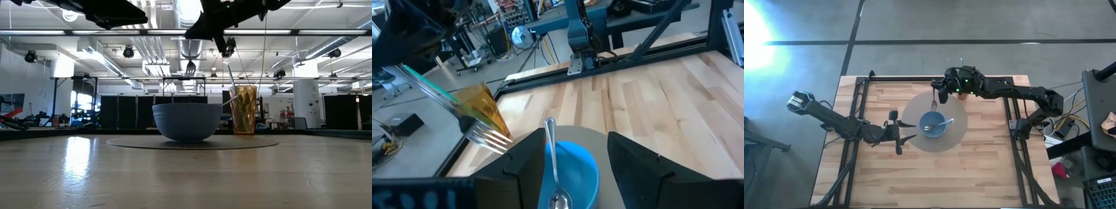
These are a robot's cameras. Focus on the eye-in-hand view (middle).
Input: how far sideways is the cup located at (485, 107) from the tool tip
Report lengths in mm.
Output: 189 to the left
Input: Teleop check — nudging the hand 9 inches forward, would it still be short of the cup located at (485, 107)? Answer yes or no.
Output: Yes.
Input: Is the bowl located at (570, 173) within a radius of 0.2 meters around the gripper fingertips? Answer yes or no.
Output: No.
